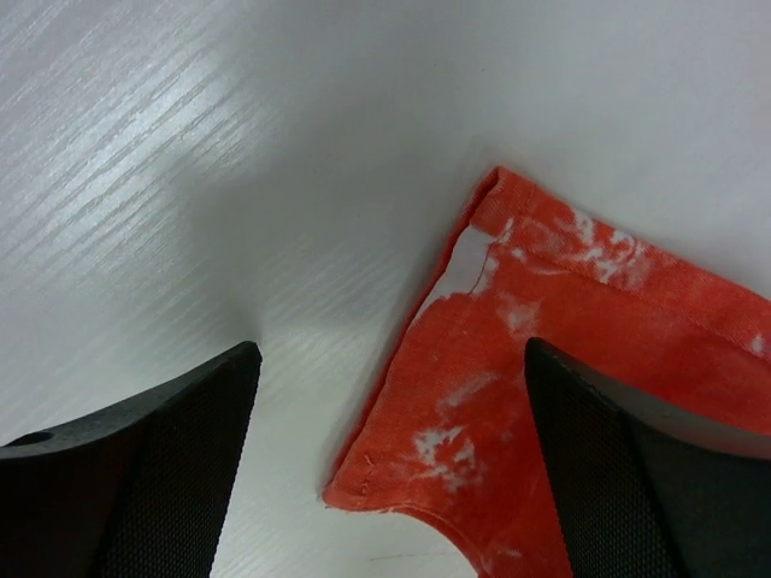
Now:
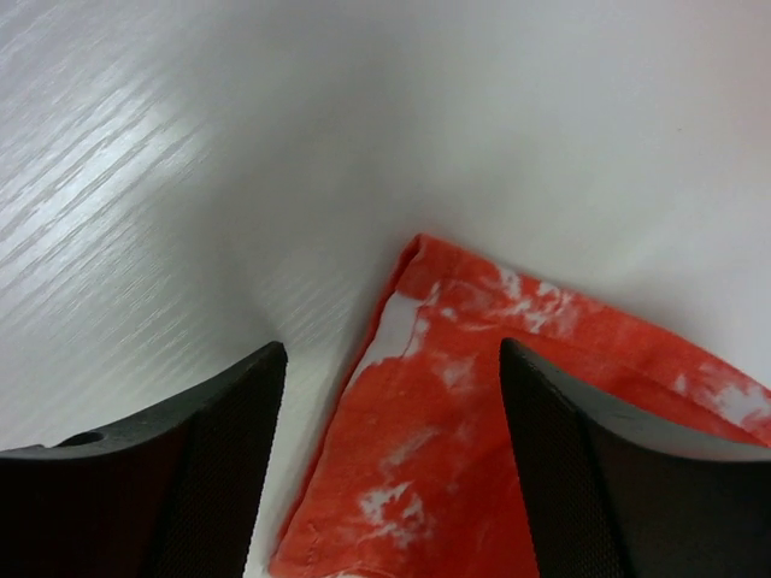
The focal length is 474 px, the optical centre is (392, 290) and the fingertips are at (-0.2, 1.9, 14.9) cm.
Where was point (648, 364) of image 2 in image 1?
[722, 322]
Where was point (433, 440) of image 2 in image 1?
[491, 385]
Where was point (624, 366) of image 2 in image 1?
[696, 324]
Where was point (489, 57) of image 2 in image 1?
out of view
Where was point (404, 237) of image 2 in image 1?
[481, 169]
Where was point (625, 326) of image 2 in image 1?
[700, 282]
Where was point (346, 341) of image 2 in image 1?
[419, 268]
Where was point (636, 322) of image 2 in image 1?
[712, 278]
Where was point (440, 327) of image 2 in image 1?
[510, 267]
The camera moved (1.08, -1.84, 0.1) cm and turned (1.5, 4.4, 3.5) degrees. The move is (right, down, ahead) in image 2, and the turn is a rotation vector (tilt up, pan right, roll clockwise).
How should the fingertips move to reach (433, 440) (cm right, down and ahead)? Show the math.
Same point in image 1: (491, 385)
Lens distortion: small
With the camera's turn undone = (491, 385) rotated by (-1.5, -4.4, -3.5) degrees = (460, 392)
Disparity in y = 392 − 440 = -48 px
Pixels from centre = 392 − 290 = 102 px
Depth = (focal length × move down − pixels from centre × move ahead) / disparity = (474 × (-1.84) − 102 × 0.1) / (-48) = (-872.16 − 10.2) / (-48) = -882.36 / (-48) = 18.4 cm
Right of the camera = (x − centre x) × depth / focal length = (433 − 392) × 18.4 / 474 = 1.6 cm
Down from the camera = (y − centre y) × depth / focal length = (440 − 290) × 18.4 / 474 = 5.8 cm
Offset = (right, down, depth) − fingertips = (1.6, 5.8, 18.4) − (-0.2, 1.9, 14.9) = (1.8, 3.9, 3.5) cm
If I closed now, would that point be between the fingertips? no
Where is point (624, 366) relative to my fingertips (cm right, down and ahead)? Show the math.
Same point in image 1: (696, 324)
Lens distortion: small
With the camera's turn undone = (696, 324) rotated by (-1.5, -4.4, -3.5) degrees = (649, 318)
Disparity in y = 318 − 366 = -48 px
Pixels from centre = 318 − 290 = 28 px
Depth = (focal length × move down − pixels from centre × move ahead) / disparity = (474 × (-1.84) − 28 × 0.1) / (-48) = (-872.16 − 2.8) / (-48) = -874.96 / (-48) = 18.2 cm
Right of the camera = (x − centre x) × depth / focal length = (624 − 392) × 18.2 / 474 = 8.9 cm
Down from the camera = (y − centre y) × depth / focal length = (366 − 290) × 18.2 / 474 = 2.9 cm
Offset = (right, down, depth) − fingertips = (8.9, 2.9, 18.2) − (-0.2, 1.9, 14.9) = (9.1, 1.0, 3.3) cm
If I closed now, would that point be between the fingertips? no
